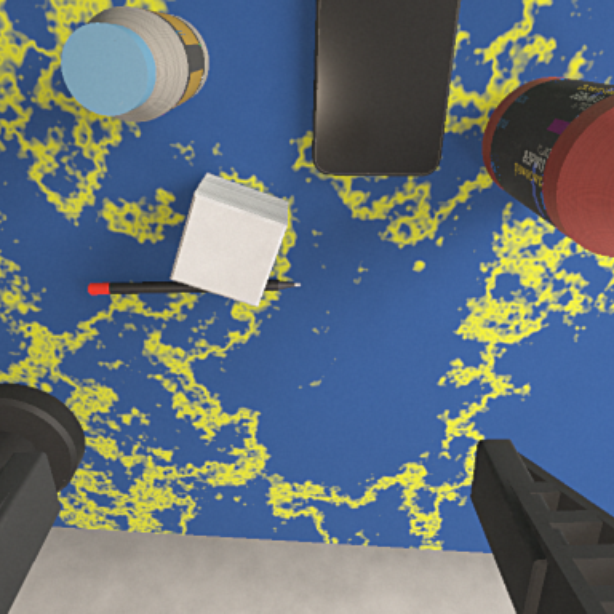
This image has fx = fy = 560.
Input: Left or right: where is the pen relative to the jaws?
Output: Left.
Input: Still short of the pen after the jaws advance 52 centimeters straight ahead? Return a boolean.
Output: False
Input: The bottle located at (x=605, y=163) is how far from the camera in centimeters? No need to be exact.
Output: 21 centimeters.
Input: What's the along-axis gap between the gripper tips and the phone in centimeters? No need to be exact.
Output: 21 centimeters.
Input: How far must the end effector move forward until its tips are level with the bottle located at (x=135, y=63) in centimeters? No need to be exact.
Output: 11 centimeters.
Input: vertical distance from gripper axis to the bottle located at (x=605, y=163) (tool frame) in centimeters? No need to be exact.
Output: Up 5 centimeters.
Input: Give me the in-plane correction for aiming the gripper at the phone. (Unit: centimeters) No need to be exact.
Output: Right 5 centimeters / up 7 centimeters.
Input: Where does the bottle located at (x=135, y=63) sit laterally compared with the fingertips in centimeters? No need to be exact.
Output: Left 5 centimeters.
